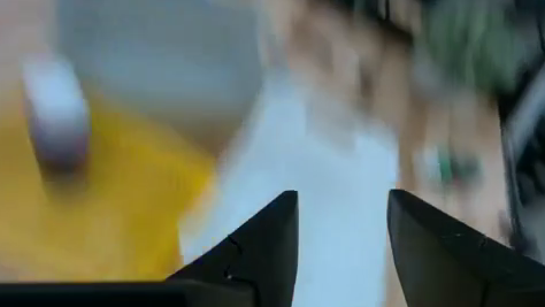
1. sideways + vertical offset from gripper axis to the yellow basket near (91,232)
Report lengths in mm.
It's 181 mm to the left and 104 mm down.
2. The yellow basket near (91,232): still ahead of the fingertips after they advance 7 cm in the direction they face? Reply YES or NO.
YES.
